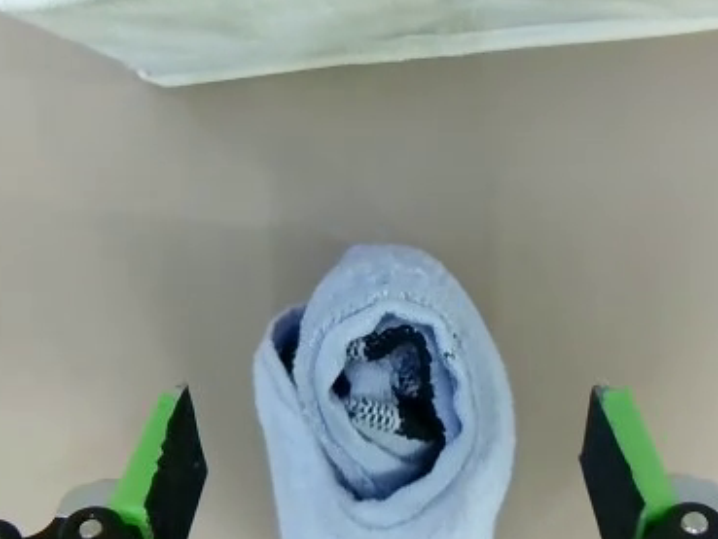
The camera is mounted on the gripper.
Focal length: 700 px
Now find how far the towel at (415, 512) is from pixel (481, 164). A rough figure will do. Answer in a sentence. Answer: distance from pixel (481, 164) to the towel at (415, 512) is roughly 197 mm
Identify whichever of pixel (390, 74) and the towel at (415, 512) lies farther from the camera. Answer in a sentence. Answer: Comparing pixel (390, 74) with the towel at (415, 512), the object at greater depth is pixel (390, 74).
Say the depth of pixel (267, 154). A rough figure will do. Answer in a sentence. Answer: The distance between the lens and pixel (267, 154) is 302 mm.
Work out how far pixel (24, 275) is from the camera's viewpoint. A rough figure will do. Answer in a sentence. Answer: The camera is separated from pixel (24, 275) by 320 mm.
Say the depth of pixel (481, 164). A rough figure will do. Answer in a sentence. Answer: From where the picture was taken, pixel (481, 164) is about 295 mm away.
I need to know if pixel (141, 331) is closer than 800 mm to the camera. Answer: Yes
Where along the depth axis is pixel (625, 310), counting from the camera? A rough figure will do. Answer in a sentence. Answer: Looking through the camera, pixel (625, 310) is about 298 mm away.
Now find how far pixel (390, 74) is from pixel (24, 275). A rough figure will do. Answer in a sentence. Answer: The straight-line distance between pixel (24, 275) and pixel (390, 74) is 199 mm.
